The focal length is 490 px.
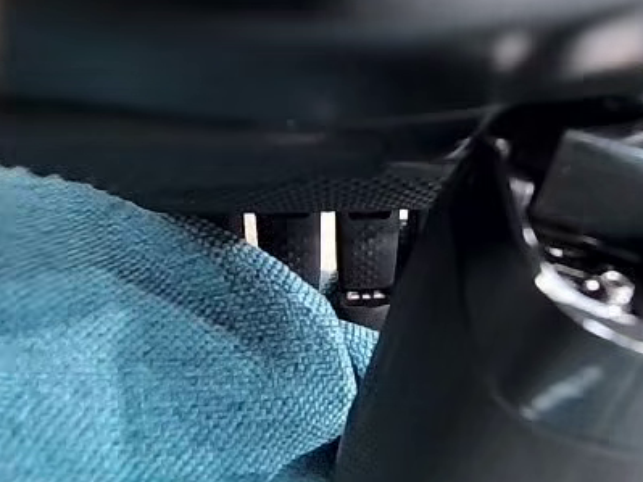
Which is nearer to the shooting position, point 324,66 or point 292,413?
point 324,66

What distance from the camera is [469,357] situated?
61 millimetres

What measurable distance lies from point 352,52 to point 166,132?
2.7 centimetres

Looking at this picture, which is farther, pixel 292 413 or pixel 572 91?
pixel 292 413

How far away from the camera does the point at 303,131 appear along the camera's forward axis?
0.206 feet

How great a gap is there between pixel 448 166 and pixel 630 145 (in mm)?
24

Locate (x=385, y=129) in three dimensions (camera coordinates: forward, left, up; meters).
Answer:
(0.063, -0.008, 0.014)

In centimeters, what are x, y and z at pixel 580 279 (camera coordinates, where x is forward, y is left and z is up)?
(6.7, -3.7, -0.6)

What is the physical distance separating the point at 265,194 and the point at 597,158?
0.048 meters

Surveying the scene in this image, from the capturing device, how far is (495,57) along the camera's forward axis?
5.4 centimetres

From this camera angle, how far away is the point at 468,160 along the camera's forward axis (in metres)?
0.069

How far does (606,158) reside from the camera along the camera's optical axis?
2.35 inches

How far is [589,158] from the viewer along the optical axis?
0.060 m

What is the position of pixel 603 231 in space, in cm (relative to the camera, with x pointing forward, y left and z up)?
(6.7, -4.0, 0.1)

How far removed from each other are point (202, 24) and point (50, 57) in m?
0.018

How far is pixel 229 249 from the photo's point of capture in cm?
8.5

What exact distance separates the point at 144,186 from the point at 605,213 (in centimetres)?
6.8

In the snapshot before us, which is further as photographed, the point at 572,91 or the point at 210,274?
the point at 210,274

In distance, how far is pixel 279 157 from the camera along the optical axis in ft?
0.226

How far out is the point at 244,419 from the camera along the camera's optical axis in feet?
0.264

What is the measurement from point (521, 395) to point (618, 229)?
0.092ft
